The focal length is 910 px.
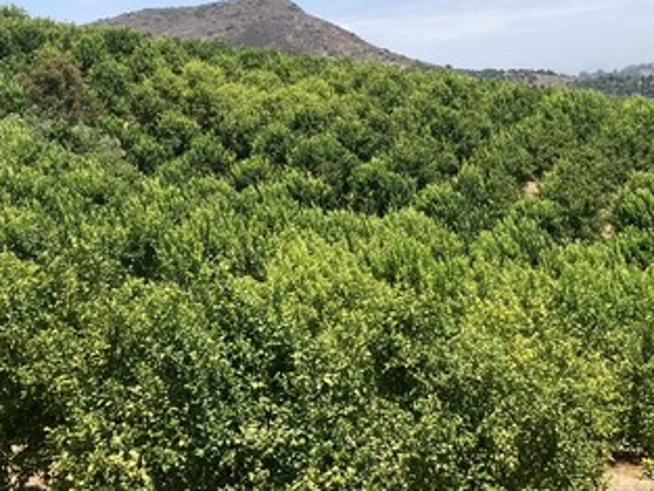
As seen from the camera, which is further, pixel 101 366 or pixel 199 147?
pixel 199 147

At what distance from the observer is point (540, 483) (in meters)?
20.0

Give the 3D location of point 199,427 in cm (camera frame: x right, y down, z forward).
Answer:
(-178, 263, 1384)

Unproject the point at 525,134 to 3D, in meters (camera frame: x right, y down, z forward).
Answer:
(16.21, -9.02, 72.31)

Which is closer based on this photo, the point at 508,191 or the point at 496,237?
the point at 496,237

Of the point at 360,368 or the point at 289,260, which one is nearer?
the point at 360,368

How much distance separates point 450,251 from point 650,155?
99.6ft

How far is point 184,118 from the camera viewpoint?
72.5 m

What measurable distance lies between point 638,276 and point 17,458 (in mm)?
29699

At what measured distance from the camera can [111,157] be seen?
6347 cm

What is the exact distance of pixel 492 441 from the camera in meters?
19.2

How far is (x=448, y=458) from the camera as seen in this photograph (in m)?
17.2

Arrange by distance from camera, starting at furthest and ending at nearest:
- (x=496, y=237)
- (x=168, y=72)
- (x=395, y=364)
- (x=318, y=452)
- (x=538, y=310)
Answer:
(x=168, y=72)
(x=496, y=237)
(x=538, y=310)
(x=395, y=364)
(x=318, y=452)

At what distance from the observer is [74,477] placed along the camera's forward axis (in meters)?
15.1

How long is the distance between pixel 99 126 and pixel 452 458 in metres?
59.9

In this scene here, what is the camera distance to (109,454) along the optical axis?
14355mm

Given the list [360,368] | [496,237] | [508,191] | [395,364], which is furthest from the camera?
[508,191]

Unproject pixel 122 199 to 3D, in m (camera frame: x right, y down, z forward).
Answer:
(-10.65, -2.52, 50.68)

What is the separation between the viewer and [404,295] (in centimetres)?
2269

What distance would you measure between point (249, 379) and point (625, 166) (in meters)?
58.5

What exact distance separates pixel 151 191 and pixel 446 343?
34.2m

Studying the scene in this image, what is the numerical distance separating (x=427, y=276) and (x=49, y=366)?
2114 cm

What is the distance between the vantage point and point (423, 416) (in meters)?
17.1
